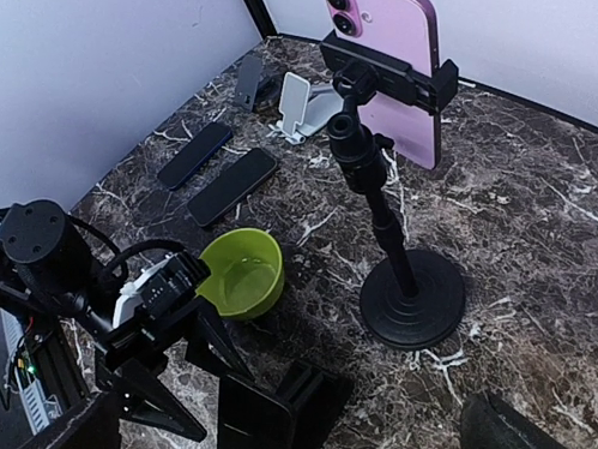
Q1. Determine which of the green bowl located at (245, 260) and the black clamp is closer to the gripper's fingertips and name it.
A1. black clamp

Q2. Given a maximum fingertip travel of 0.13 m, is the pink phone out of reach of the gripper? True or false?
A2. true

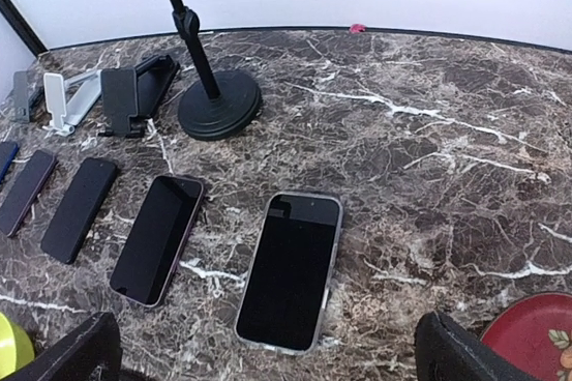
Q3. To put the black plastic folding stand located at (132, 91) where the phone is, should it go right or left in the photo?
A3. right

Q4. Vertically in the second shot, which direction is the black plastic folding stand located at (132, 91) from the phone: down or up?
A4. up

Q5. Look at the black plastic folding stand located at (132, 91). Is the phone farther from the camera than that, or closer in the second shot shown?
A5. closer

